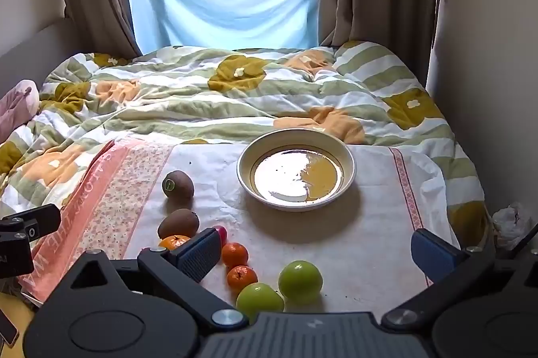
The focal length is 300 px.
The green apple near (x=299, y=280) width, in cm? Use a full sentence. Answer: The green apple near (x=299, y=280) is roughly 5.2 cm across.
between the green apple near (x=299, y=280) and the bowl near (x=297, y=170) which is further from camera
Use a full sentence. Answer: Of the pair the green apple near (x=299, y=280) and the bowl near (x=297, y=170), the one farther out is the bowl.
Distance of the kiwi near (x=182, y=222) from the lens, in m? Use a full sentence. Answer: Measured from the camera, the kiwi near (x=182, y=222) is 0.397 m away.
